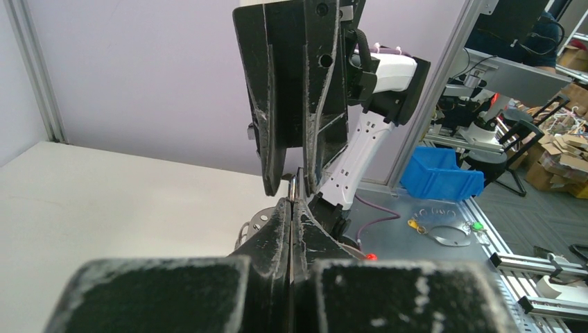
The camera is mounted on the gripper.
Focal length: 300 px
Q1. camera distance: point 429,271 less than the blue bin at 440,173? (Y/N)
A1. Y

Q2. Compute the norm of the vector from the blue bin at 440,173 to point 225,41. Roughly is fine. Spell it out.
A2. seventy centimetres

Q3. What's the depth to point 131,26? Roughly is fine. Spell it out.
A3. seventy-two centimetres

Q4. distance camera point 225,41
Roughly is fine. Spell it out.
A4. seventy-four centimetres

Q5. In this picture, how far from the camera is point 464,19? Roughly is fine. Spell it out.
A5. sixty-nine centimetres

